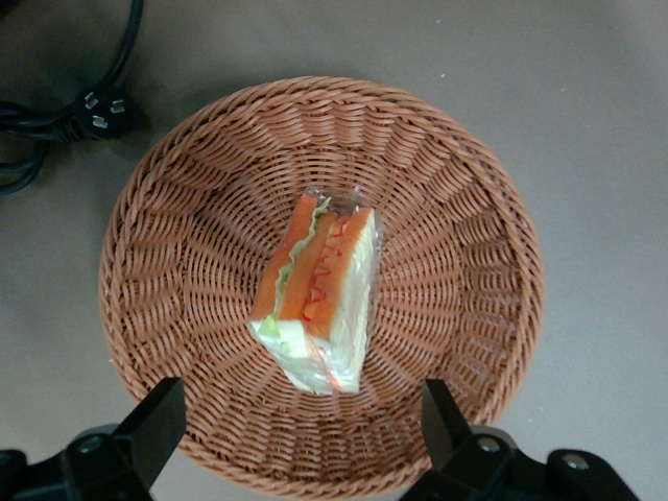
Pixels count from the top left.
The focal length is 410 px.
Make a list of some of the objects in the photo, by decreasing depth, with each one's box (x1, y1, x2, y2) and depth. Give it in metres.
1. brown wicker basket: [100, 77, 543, 499]; 0.298 m
2. black power plug: [73, 84, 142, 140]; 0.266 m

